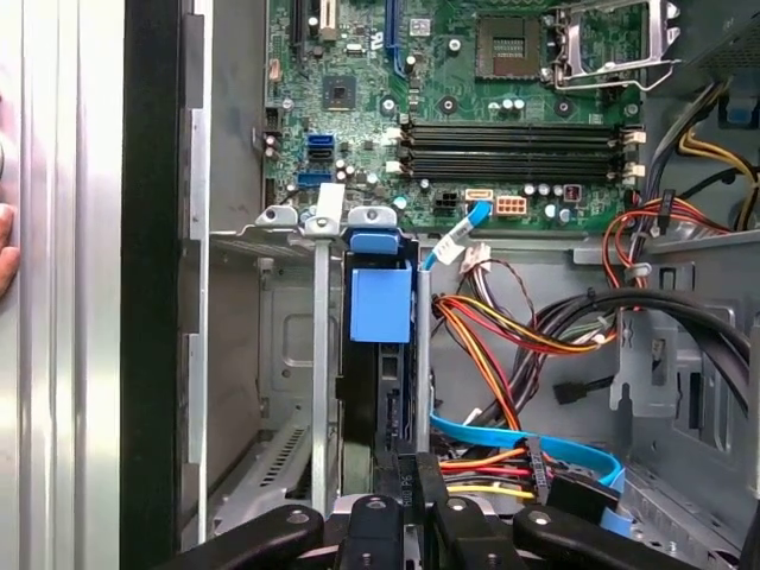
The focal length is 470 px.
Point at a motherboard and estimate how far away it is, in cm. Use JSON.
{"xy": [420, 103], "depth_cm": 30.8}
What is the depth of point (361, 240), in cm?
16.3
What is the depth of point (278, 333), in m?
0.326
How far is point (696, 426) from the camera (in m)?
0.308
